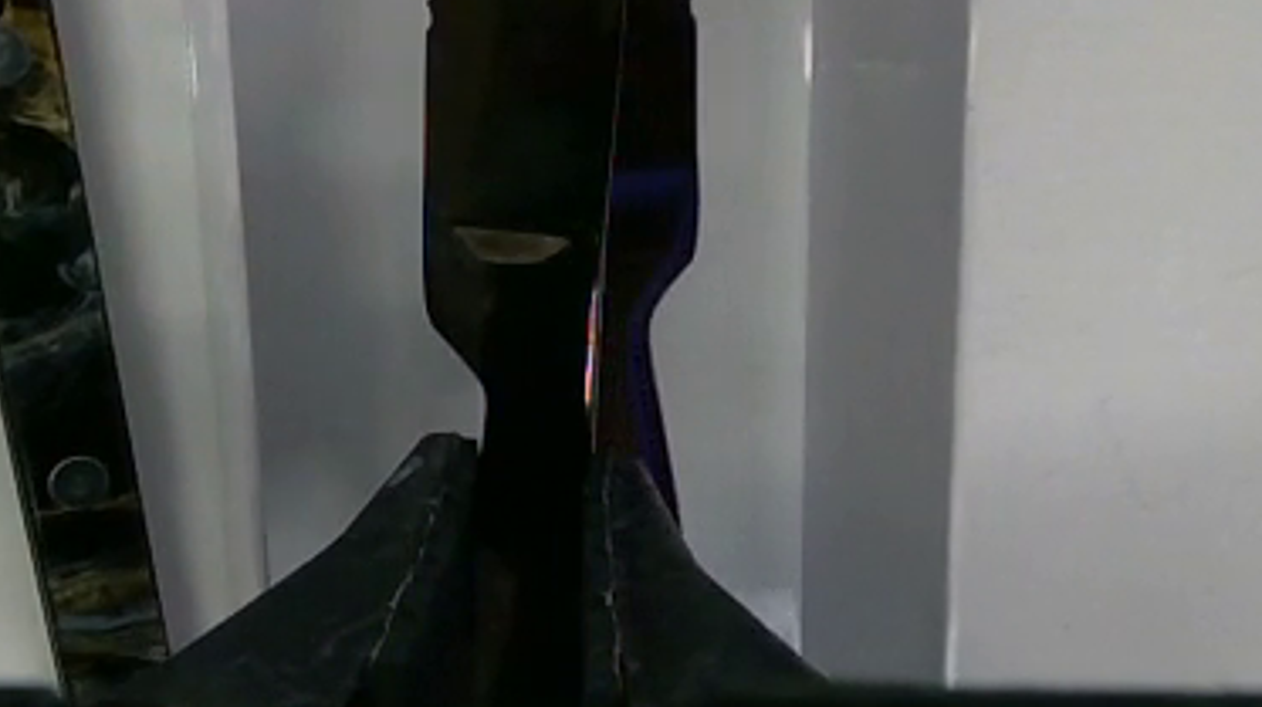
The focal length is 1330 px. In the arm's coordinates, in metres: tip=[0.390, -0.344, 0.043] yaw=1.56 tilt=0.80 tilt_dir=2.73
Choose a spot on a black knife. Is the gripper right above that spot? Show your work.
Black knife: at (529, 79)
Spot straight below the gripper: (531, 479)
Error right in the image ≈ -0.003 m
Error up in the image ≈ 0.043 m
Image right, in the arm's axes = (cos(yaw), sin(yaw)) = (cos(1.56), sin(1.56)) = (0.011, 1.000)
Image up, in the arm's axes = (-sin(yaw), cos(yaw)) = (-1.000, 0.011)
Move = error right · image right + error up · image up = -0.003 · (0.011, 1.000) + 0.043 · (-1.000, 0.011) = (-0.043, -0.003) m
New position = tip + move = (0.390, -0.344) + (-0.043, -0.003) = (0.347, -0.347) m
Distance to move = √((-0.043)² + (-0.003)²) = 0.043 m
Lined up (within 0.02 m)? 0.043 ≥ 0.02, so no
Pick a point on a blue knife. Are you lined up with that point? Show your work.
Blue knife: at (661, 285)
Spot straight below the gripper: (531, 479)
Error right in the image ≈ 0.016 m
Error up in the image ≈ 0.021 m
Image right, in the arm's axes = (cos(yaw), sin(yaw)) = (cos(1.56), sin(1.56)) = (0.011, 1.000)
Image up, in the arm's axes = (-sin(yaw), cos(yaw)) = (-1.000, 0.011)
Move = error right · image right + error up · image up = 0.016 · (0.011, 1.000) + 0.021 · (-1.000, 0.011) = (-0.021, 0.016) m
New position = tip + move = (0.390, -0.344) + (-0.021, 0.016) = (0.369, -0.328) m
Distance to move = √((-0.021)² + 0.016²) = 0.026 m
Lined up (within 0.02 m)? 0.026 ≥ 0.02, so no
